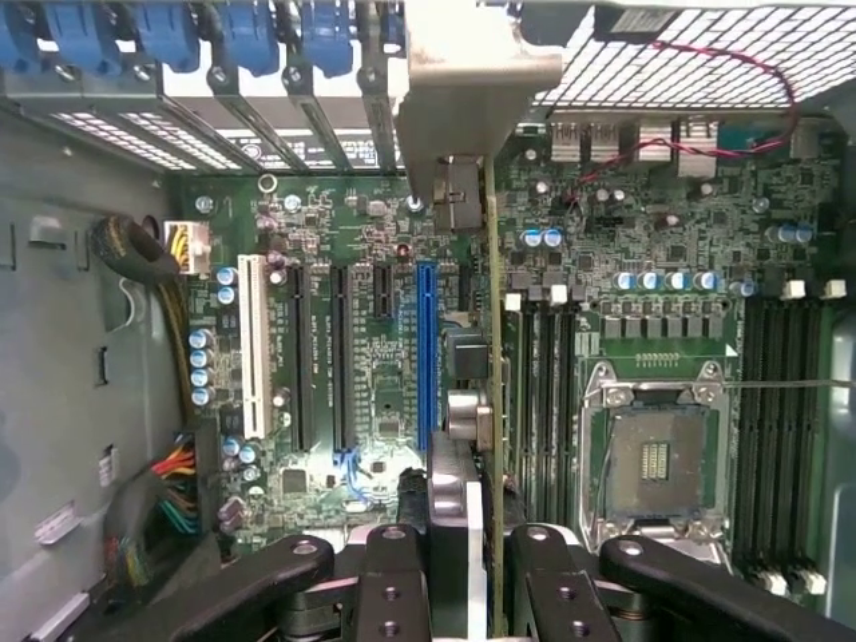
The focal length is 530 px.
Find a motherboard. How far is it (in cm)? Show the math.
Pixel: (649, 274)
Edge pixels: (191, 342), (821, 354)
Apparent span = sqrt((821 - 191)**2 + (354 - 342)**2) = 630 px
Actual span ~ 30.9 cm
Distance = focal length * actual span / apparent span = 530 * 30.9 / 630 = 26.0 cm
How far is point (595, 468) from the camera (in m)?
0.266
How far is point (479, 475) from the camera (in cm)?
12.4
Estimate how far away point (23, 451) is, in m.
0.157
